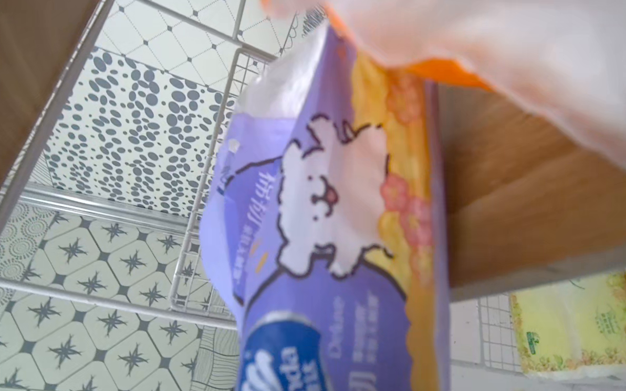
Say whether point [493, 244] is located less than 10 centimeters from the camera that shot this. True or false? True
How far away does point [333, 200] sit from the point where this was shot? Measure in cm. 6.8 centimeters
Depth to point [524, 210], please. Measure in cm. 7.0 centimeters
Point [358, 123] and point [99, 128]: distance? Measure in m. 0.670 meters
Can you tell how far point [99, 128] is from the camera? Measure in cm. 62.3 centimeters
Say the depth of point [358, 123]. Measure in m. 0.072 meters
